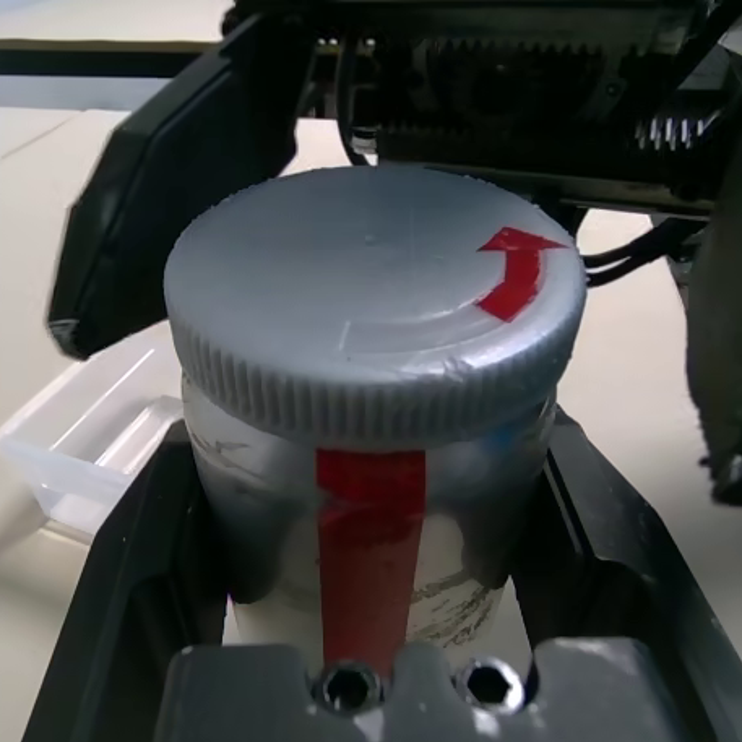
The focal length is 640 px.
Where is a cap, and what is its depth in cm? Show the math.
Location: (390, 307)
Endpoints: (169, 316), (584, 300)
Span in the image = √((584 - 169)² + (316 - 300)²) = 415 px
True span ≈ 4.9 cm
Distance = focal length × true span / span in the image = 640 × 4.9 / 415 = 7.6 cm
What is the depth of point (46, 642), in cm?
22.3
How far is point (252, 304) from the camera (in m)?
0.072
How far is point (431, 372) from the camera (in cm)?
6.3
